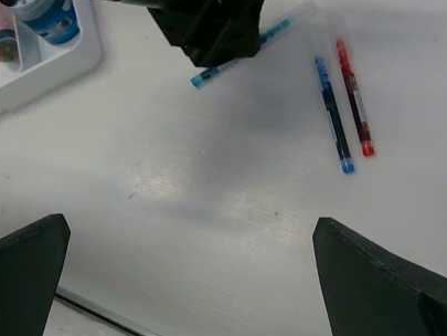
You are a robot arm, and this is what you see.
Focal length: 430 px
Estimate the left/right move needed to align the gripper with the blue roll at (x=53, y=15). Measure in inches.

Left by 6.4 in.

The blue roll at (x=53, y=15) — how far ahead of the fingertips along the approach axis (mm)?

353 mm.

